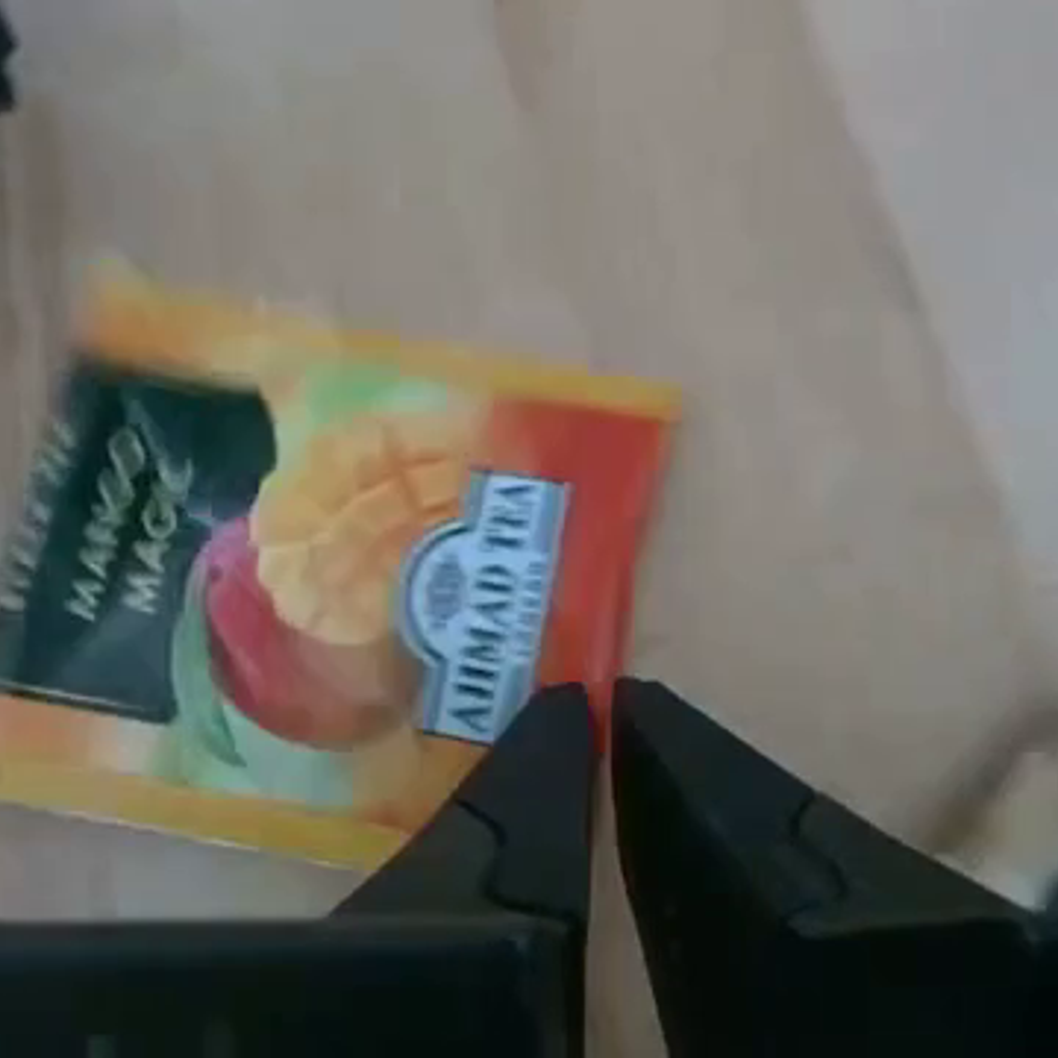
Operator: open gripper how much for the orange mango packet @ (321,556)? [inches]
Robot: about 3.1 in
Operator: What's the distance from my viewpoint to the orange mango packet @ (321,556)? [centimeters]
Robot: about 11.6 cm
